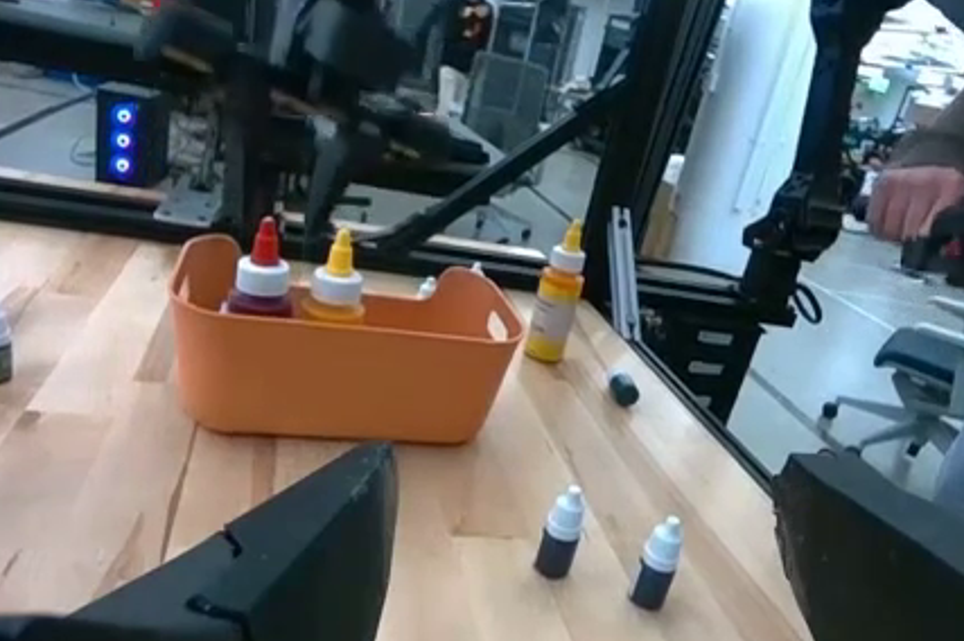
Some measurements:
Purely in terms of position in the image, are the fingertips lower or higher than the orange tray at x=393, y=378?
lower
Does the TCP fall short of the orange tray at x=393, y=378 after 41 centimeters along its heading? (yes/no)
no
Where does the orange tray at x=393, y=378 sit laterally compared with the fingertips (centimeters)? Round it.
left: 9 centimeters
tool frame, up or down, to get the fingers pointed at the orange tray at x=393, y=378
down
